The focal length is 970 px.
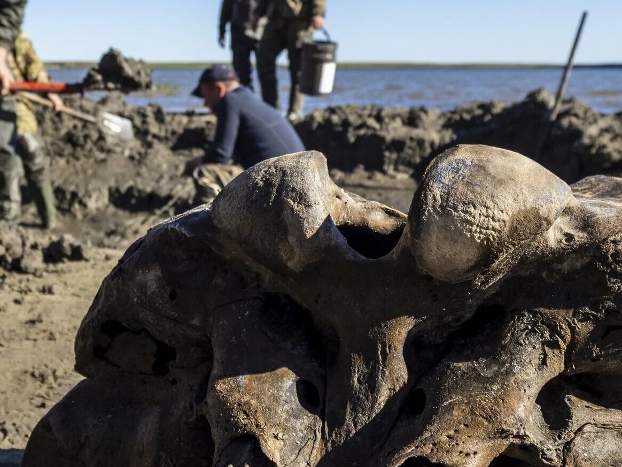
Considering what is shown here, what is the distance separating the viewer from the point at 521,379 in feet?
6.53

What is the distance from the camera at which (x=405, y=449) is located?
1.95 metres

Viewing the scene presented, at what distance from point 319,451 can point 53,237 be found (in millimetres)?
5154

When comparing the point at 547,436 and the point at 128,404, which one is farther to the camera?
the point at 128,404

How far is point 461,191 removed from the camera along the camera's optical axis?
1949 mm

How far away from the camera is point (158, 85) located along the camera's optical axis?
36.9 ft

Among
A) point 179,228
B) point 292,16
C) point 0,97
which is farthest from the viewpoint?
point 292,16

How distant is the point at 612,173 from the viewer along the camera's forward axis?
39.3ft

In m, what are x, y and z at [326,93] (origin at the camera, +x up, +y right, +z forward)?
(1.56, 0.15, 11.19)

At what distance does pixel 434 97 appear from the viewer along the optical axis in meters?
38.3

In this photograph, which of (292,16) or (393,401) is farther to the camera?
(292,16)

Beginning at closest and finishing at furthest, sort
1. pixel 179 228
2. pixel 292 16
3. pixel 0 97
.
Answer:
pixel 179 228 → pixel 0 97 → pixel 292 16

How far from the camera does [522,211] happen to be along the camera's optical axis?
1.96 metres

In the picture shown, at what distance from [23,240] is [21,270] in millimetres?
370

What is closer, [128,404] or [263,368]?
[263,368]

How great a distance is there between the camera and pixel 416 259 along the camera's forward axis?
2035mm

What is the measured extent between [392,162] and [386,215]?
11236 mm

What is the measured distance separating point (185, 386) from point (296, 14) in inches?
409

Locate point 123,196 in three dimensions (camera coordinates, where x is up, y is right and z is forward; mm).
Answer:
(433, -2200, 11305)

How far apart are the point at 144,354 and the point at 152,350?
0.03 metres

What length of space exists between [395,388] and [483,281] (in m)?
0.30

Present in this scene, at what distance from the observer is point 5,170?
7.47 m

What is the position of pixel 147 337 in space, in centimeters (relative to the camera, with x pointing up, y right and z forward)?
(-28, -45, 263)
